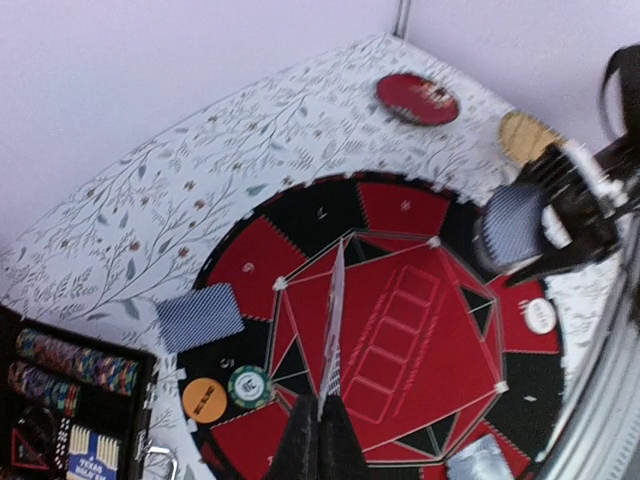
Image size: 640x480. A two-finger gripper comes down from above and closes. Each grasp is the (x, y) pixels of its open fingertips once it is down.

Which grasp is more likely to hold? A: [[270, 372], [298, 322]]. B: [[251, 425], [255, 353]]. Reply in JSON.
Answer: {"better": "B", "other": "finger_hits_object"}

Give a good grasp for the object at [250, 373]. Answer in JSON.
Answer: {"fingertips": [[238, 414], [269, 364]]}

